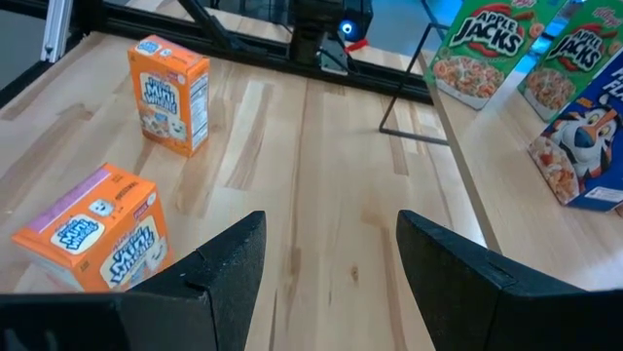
1. distance from fingertips to the green cereal box at column 494, row 30 (metres)? Return JSON.
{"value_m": 0.300}
2. How far ahead of your fingertips is the blue cereal box at column 576, row 149, counting only the way the gripper faces (metres)? Return JSON.
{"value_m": 0.155}
3. By how much, and which way, is the blue cereal box at column 576, row 149 off to the side of the gripper (metres)? Return JSON. Use signs: + is right.
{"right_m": 0.210}
4. In the end effector's frame, what displacement reaches the orange box at column 93, row 240 (metres)? Return JSON. Use signs: + is right and down and forward.
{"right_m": -0.141, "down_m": 0.048, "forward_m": 0.067}
